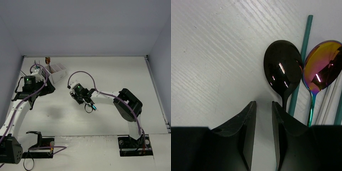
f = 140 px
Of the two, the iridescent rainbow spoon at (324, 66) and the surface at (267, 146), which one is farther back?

the surface at (267, 146)

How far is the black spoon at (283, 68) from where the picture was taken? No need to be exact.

133 millimetres

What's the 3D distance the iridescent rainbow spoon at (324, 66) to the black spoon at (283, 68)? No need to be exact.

38 millimetres

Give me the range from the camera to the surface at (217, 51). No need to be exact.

142 millimetres

